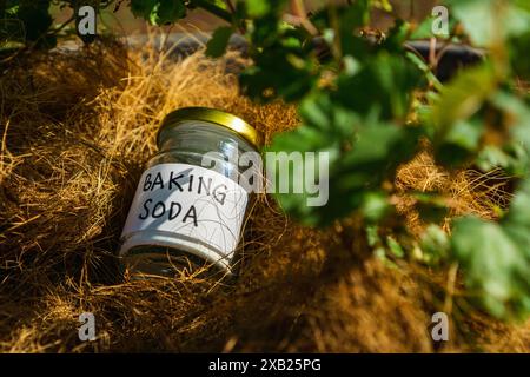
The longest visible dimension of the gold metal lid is 0.06 m.
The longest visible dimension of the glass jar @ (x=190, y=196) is 0.11 m.
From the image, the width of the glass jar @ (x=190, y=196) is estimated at 0.07 m.
